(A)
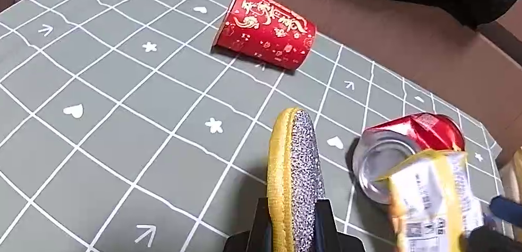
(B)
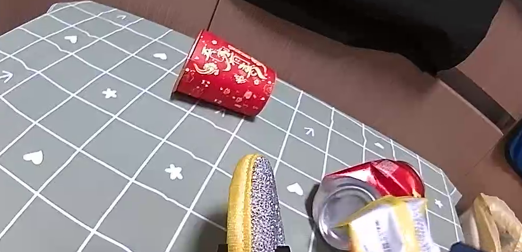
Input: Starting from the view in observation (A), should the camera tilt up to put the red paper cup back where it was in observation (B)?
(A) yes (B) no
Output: (A)
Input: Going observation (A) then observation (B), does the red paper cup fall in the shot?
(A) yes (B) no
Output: (A)
